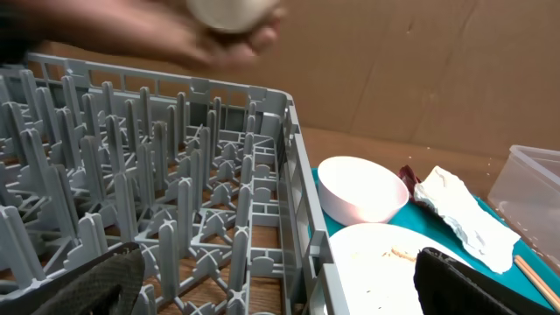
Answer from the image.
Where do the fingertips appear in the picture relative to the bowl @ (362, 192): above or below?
In the picture, the fingertips are below the bowl @ (362, 192).

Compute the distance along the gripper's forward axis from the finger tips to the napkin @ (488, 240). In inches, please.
About 8 in along the axis.

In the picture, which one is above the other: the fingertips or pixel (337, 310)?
In the picture, the fingertips are above pixel (337, 310).

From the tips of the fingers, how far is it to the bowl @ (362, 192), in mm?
320 mm in a straight line.

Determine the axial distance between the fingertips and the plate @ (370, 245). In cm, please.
I'd say 18 cm.

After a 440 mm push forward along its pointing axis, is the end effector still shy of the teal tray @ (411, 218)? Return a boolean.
false

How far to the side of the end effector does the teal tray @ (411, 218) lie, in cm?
Roughly 18 cm right for the teal tray @ (411, 218).

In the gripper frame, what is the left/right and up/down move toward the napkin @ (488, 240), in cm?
Aligning the claw with the napkin @ (488, 240) in the end effector's frame takes 26 cm right and 17 cm down.

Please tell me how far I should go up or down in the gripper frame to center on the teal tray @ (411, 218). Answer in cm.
The up/down offset of the teal tray @ (411, 218) from the tool axis, in the gripper's own frame, is 18 cm down.

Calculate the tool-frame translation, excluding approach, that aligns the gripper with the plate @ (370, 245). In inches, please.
To line the gripper up with the plate @ (370, 245) in its own frame, it should move 4 in right and 6 in down.

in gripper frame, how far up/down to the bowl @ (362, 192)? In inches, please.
The up/down offset of the bowl @ (362, 192) from the tool axis, in gripper coordinates, is 6 in down.

